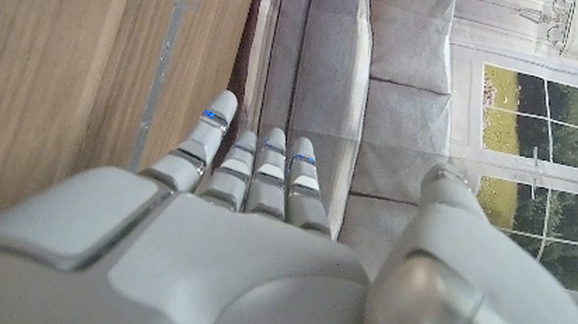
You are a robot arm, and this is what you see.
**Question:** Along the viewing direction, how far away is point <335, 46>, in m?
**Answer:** 0.52 m

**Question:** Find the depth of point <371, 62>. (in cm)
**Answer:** 52 cm

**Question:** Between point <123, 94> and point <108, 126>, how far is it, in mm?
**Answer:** 23 mm

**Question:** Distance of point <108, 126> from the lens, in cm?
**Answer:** 23 cm

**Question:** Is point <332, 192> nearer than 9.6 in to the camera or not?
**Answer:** no

